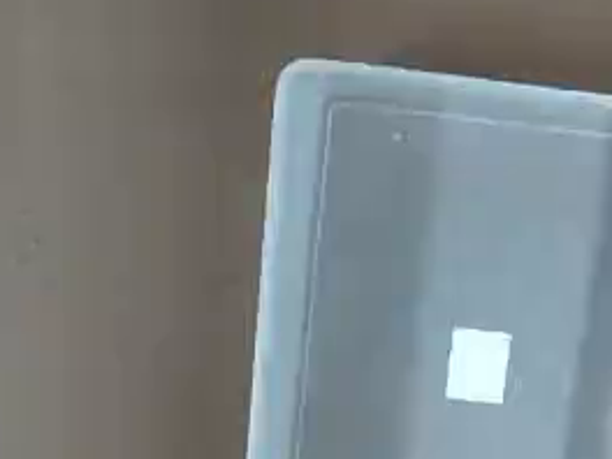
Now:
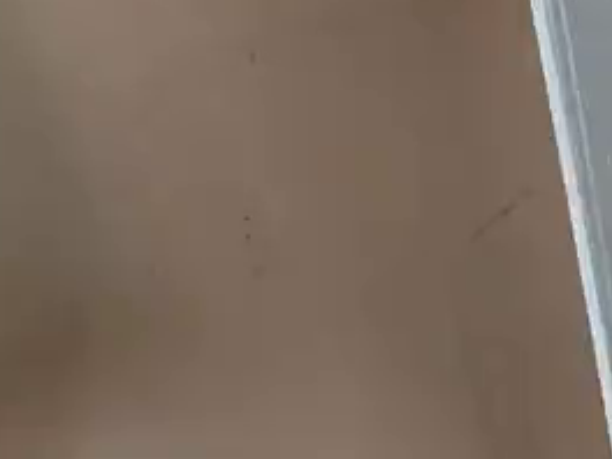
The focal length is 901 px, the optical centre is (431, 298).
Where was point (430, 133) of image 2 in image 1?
[199, 195]
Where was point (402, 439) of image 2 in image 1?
[103, 438]
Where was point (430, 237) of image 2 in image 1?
[175, 278]
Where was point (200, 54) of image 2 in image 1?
[30, 70]
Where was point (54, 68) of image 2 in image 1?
out of view
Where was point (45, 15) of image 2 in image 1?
out of view
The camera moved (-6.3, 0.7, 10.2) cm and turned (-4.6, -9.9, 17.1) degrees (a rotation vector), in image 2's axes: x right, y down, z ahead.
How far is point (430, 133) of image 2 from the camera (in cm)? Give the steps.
In image 1: (199, 195)
Lens distortion: small
Without the rotation = (199, 195) rotated by (4.6, 9.9, -17.1) degrees = (326, 175)
Disparity in x = 326 - 430 = -104 px
Pixels from centre = 326 - 431 = -105 px
Depth = (focal length × move right - pixels from centre × move ahead) / disparity = (901 × (-6.3) - (-105) × 10.2) / (-104) = (-5676.3 - (-1071)) / (-104) = -4605.3 / (-104) = 44.3 cm
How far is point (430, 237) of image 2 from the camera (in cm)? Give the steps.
In image 1: (175, 278)
Lens distortion: small
Without the rotation = (175, 278) rotated by (4.6, 9.9, -17.1) degrees = (329, 259)
Disparity in x = 329 - 430 = -101 px
Pixels from centre = 329 - 431 = -102 px
Depth = (focal length × move right - pixels from centre × move ahead) / disparity = (901 × (-6.3) - (-102) × 10.2) / (-101) = (-5676.3 - (-1040.4)) / (-101) = -4635.9 / (-101) = 45.9 cm
